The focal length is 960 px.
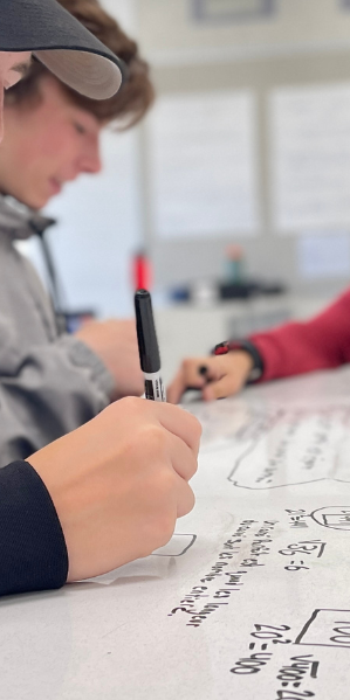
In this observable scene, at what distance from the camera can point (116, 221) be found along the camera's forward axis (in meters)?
3.62

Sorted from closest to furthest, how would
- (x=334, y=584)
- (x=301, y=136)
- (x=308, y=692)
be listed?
(x=308, y=692) → (x=334, y=584) → (x=301, y=136)

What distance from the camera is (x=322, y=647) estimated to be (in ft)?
1.45

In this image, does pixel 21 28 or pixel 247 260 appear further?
pixel 247 260

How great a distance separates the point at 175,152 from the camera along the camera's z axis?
3559 millimetres

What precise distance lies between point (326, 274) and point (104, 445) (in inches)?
117

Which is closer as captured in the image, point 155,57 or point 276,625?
point 276,625

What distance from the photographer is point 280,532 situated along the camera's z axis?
627mm

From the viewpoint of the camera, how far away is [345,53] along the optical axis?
3.34 m

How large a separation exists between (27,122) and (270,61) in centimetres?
237

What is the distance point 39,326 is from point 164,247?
245cm

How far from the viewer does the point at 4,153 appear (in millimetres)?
1241

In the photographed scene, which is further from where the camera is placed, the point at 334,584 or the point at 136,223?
the point at 136,223

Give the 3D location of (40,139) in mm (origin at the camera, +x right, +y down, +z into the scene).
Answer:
(-174, -273, 1241)

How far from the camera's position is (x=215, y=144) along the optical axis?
3526 mm

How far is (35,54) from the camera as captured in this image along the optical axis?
806 millimetres

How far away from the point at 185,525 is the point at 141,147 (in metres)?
3.04

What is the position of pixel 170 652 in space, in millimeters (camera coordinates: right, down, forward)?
(-2, 143, 449)

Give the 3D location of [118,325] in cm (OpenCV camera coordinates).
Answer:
(-7, -3, 122)

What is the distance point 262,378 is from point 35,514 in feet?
2.67

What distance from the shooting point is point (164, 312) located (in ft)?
9.86

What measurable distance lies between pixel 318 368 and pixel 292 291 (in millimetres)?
2066

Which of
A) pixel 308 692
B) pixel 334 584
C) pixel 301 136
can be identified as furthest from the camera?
pixel 301 136
